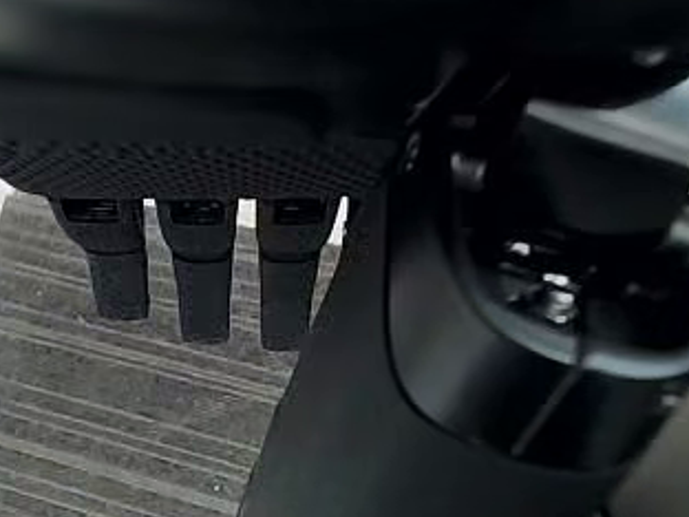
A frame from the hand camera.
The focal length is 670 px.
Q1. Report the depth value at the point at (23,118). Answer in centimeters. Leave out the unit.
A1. 6

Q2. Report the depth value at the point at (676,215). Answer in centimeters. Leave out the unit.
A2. 7

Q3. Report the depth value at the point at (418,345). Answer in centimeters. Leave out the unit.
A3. 6

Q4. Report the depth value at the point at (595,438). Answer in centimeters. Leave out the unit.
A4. 6

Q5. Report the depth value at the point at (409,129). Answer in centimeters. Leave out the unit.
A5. 7

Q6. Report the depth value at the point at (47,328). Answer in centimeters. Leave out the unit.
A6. 64

